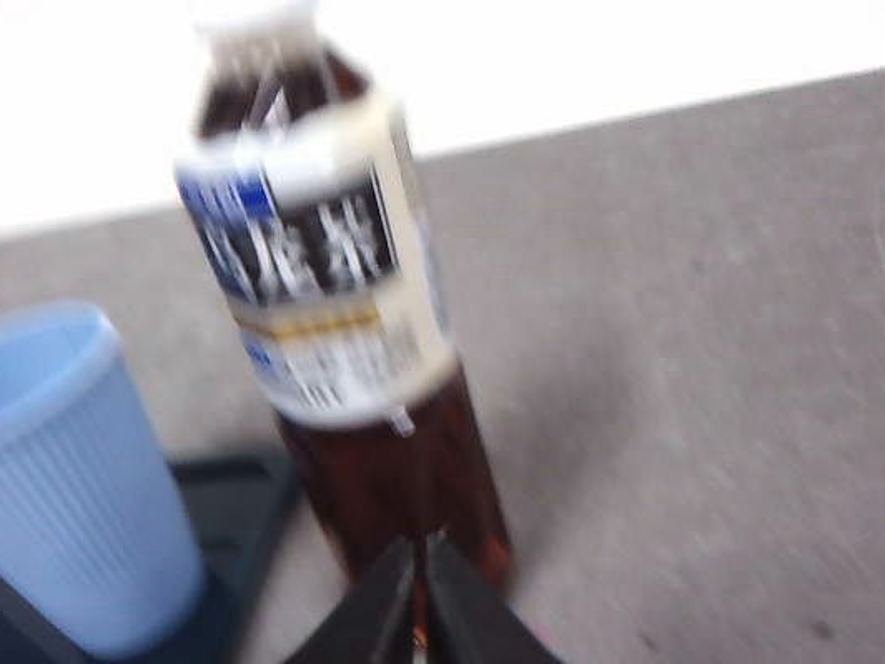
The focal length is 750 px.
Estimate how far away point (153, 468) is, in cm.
26.8
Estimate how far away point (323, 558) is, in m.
0.30
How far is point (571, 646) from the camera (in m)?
0.24
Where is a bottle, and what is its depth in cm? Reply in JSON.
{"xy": [296, 185], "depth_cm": 18.1}
